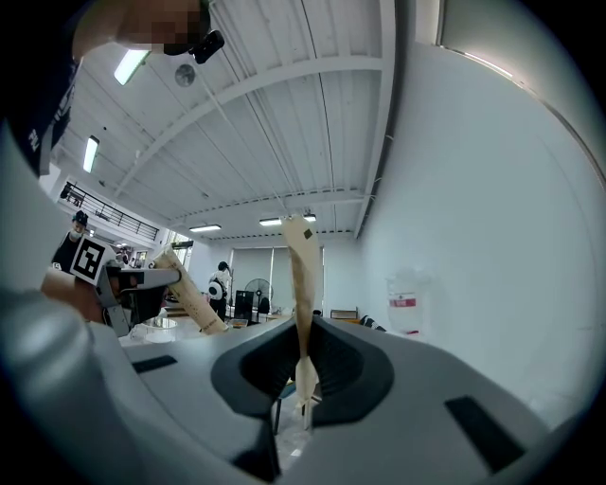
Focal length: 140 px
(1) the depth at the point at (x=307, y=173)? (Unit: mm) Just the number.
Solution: 2153
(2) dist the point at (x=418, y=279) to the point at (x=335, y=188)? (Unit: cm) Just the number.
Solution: 203.5
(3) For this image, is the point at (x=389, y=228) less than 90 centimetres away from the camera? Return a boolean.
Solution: False
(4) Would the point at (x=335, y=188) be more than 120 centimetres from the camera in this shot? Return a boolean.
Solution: True
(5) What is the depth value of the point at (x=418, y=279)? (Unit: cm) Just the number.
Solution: 91.3
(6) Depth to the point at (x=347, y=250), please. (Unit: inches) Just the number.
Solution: 163.5
